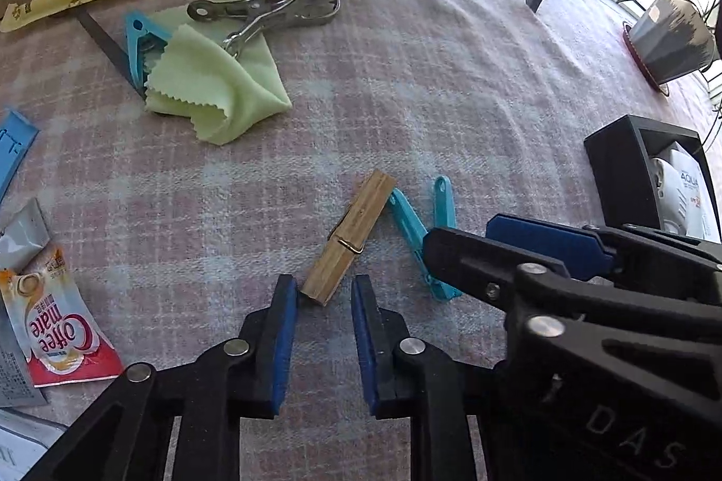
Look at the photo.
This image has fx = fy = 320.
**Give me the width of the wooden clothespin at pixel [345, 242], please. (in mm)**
14 mm.

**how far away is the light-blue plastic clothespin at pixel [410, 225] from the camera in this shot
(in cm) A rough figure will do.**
14 cm.

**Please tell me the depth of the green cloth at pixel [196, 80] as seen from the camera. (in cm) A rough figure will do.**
14 cm.

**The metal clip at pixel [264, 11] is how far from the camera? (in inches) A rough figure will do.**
6 in.

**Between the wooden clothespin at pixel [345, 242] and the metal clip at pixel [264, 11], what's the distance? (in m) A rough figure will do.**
0.13 m.

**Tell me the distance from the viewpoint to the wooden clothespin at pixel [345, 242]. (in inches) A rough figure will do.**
5 in.

